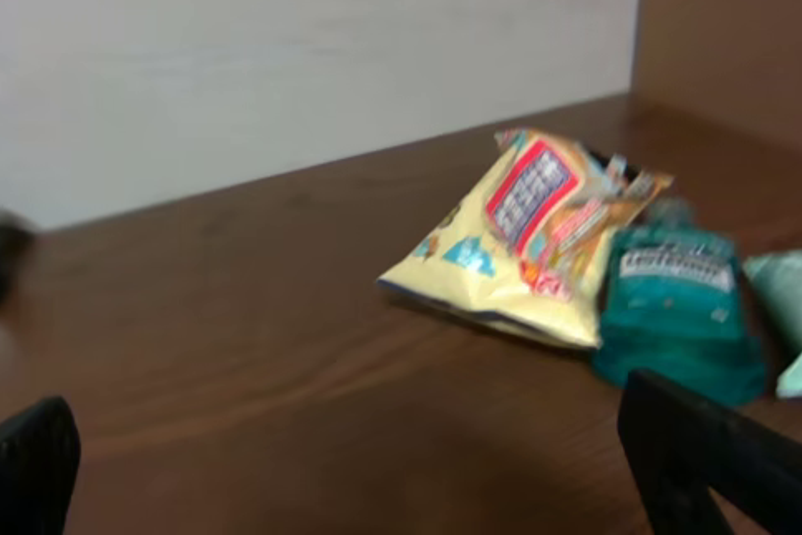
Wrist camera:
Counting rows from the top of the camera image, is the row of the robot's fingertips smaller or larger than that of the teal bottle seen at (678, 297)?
larger
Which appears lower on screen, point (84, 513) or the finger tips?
point (84, 513)
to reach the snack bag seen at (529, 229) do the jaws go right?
yes
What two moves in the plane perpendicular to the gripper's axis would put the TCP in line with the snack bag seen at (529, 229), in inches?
right 5.2, then down 3.0
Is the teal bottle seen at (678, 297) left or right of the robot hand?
right
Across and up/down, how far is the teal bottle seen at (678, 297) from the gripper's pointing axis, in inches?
right 7.7, then down 3.5
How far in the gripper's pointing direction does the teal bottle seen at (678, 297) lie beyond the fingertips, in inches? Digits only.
7.6
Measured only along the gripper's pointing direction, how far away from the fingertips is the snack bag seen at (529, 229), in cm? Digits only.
26.2
